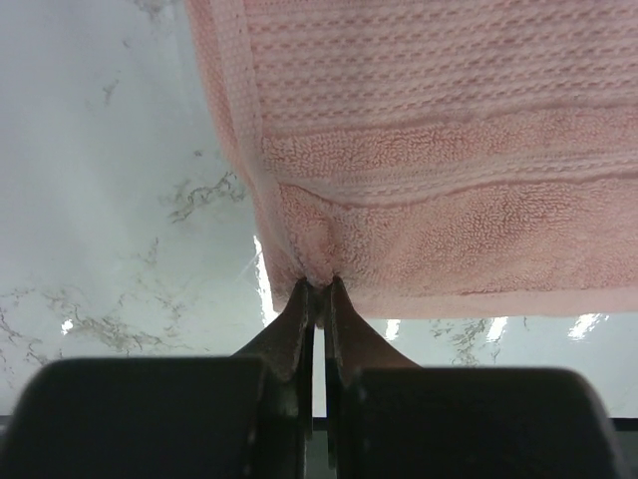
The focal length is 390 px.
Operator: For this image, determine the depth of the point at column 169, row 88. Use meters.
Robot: 0.107 m.
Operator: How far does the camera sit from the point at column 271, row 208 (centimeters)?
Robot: 12.5 cm.
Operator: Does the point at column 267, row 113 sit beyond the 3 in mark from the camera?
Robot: Yes.
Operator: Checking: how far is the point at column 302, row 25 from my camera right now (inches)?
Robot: 3.7 in.
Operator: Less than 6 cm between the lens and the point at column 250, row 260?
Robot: No.
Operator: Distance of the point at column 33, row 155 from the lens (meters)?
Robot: 0.120 m.
